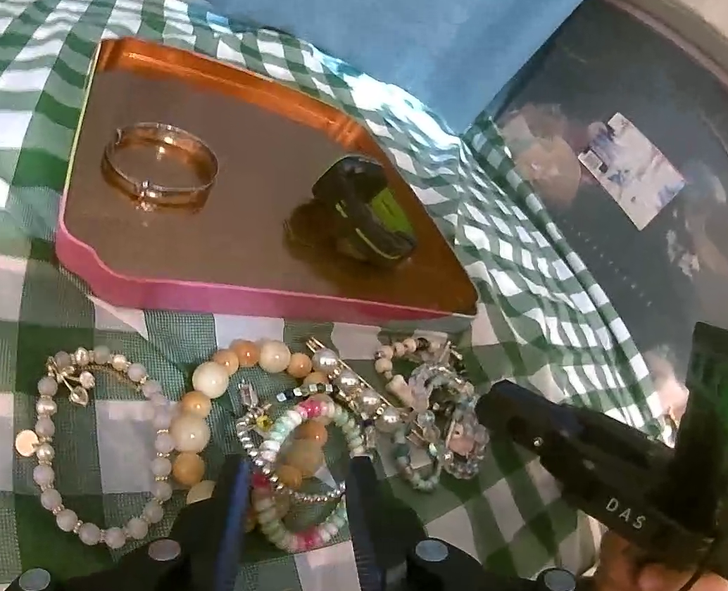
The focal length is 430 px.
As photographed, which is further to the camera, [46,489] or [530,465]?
[530,465]

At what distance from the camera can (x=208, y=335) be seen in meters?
0.154

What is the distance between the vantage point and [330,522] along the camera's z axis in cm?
13.2

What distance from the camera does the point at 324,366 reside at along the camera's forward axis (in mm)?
176

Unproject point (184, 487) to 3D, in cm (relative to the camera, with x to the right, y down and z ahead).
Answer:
(-5.3, 5.8, 11.3)

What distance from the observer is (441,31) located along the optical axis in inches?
20.72

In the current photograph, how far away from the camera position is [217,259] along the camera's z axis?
0.188 meters

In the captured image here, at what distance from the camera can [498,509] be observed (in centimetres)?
19.7

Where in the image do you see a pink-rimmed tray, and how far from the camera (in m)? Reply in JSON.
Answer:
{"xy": [222, 298], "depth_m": 0.159}

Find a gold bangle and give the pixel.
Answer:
[159,167]

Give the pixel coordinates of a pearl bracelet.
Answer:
[96,448]

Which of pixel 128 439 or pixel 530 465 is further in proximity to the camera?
pixel 530 465

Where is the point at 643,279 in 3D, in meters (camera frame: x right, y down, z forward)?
(0.395, -0.036, 0.518)

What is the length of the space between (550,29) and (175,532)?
0.734 meters

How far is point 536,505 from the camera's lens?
22.0 cm

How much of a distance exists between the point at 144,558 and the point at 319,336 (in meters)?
0.136

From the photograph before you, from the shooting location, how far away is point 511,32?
54.7cm

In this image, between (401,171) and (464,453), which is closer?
(464,453)

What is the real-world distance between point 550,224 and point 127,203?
0.592 metres

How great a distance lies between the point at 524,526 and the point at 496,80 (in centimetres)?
61.9
